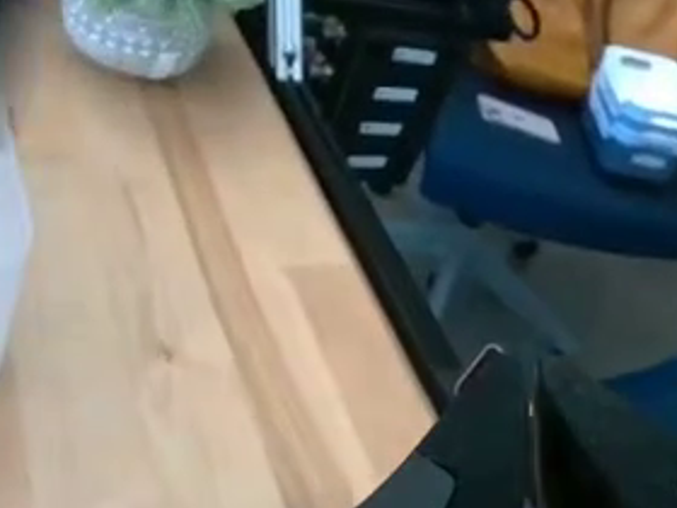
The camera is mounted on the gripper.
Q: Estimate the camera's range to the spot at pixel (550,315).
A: It's 1.736 meters away.
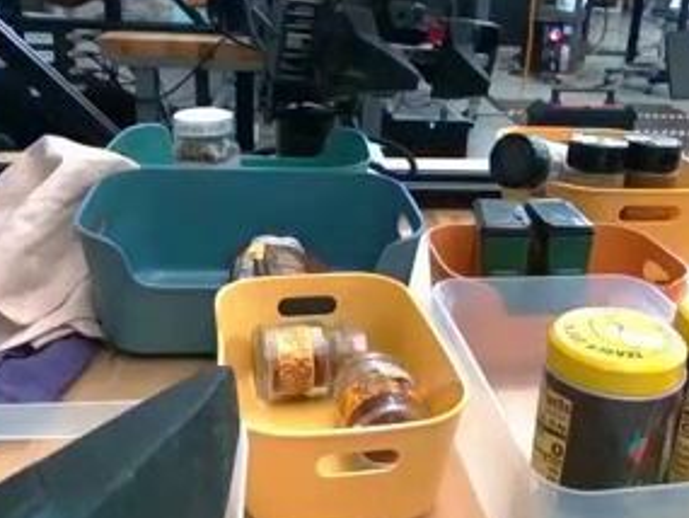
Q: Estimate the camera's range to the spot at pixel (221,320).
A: It's 0.417 meters away.
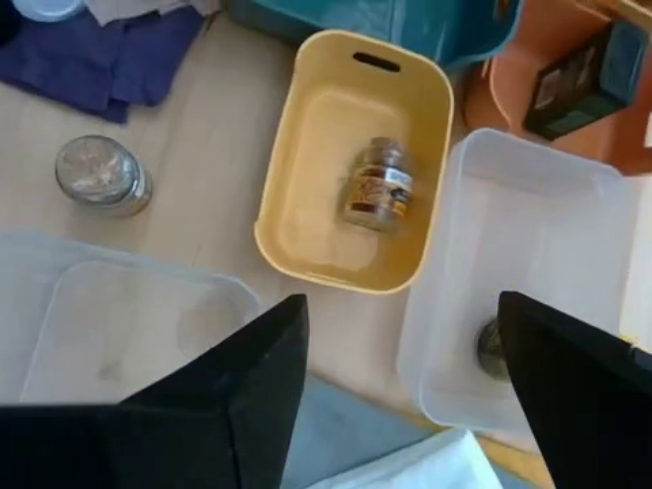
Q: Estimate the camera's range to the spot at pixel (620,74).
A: It's 0.276 meters away.
